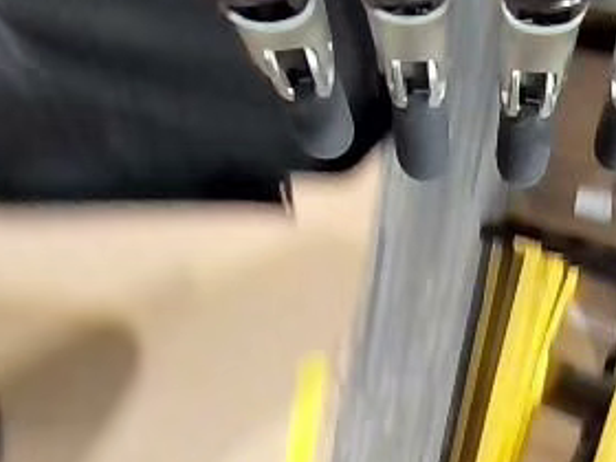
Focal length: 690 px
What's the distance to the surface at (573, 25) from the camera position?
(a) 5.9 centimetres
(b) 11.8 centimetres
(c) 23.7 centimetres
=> b
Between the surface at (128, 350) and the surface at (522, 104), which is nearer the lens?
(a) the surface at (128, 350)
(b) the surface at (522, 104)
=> b
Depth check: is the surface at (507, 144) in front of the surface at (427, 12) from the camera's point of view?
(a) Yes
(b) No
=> b
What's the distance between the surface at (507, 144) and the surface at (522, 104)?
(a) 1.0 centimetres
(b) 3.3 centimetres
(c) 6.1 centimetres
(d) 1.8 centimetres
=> b
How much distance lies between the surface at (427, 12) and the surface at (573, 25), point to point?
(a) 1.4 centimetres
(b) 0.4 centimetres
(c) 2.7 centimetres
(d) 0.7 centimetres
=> c
